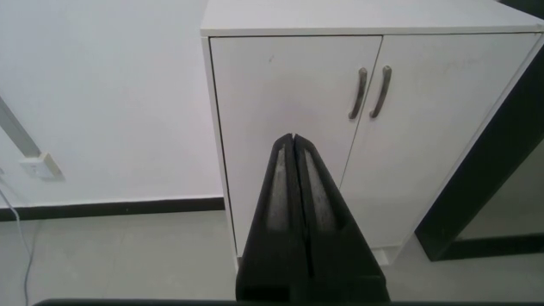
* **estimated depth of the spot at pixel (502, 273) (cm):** 85.8
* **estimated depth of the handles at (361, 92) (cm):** 40.5
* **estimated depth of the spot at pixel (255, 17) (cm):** 35.8
